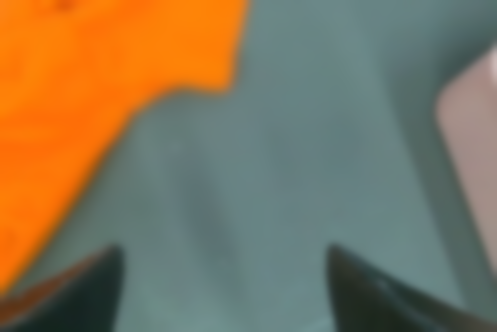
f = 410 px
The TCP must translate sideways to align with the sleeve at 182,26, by 3.1 centimeters to the left.
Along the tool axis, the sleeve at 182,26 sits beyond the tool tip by 19.0 centimeters.
